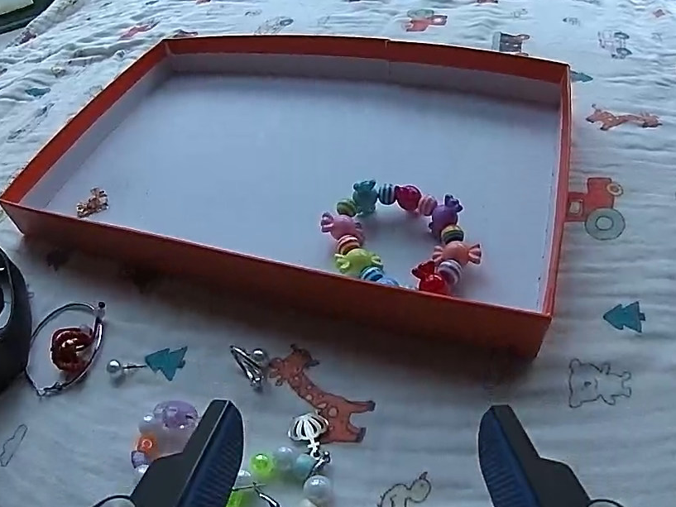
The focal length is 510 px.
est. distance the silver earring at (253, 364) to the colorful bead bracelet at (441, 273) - 8 centimetres
